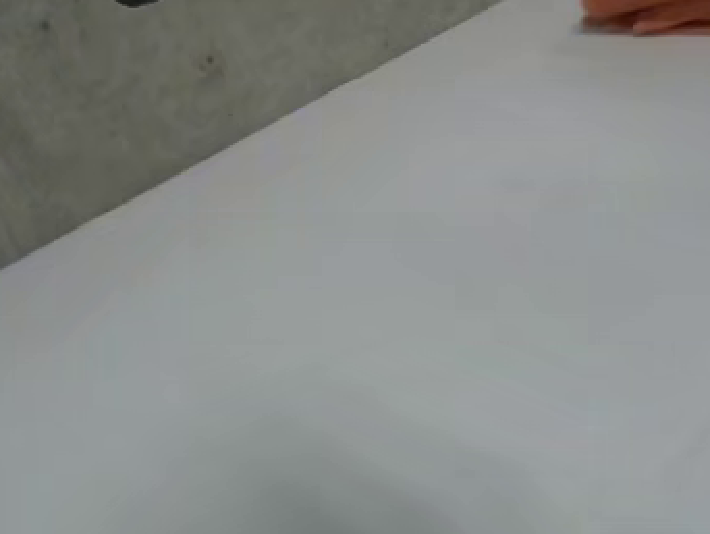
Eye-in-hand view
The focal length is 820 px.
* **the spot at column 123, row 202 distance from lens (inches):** 27.7
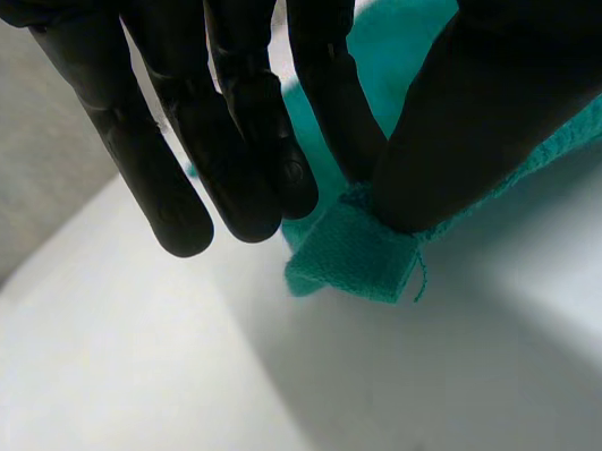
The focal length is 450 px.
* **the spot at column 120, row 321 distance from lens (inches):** 11.9
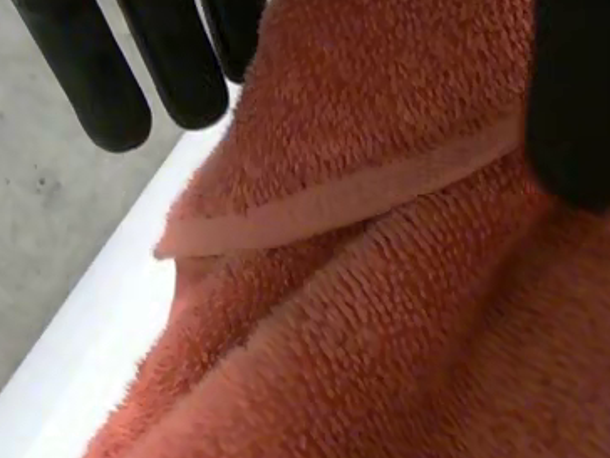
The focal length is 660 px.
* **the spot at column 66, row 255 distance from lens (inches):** 22.7
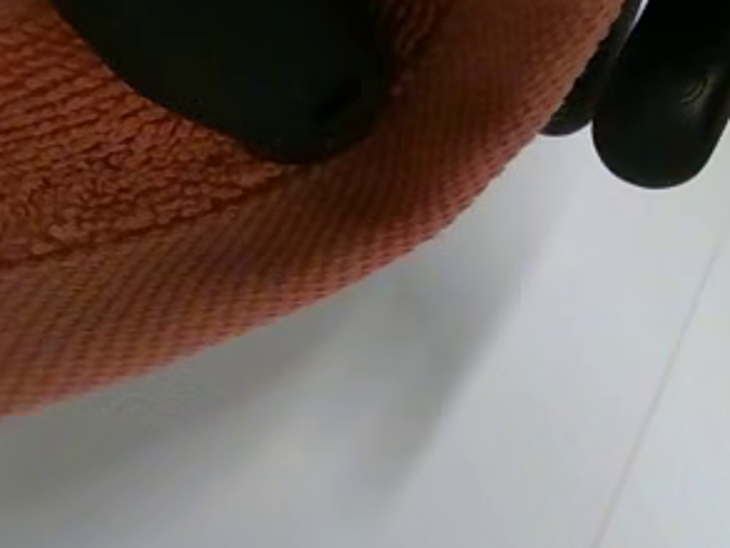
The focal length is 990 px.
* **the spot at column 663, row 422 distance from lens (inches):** 10.6
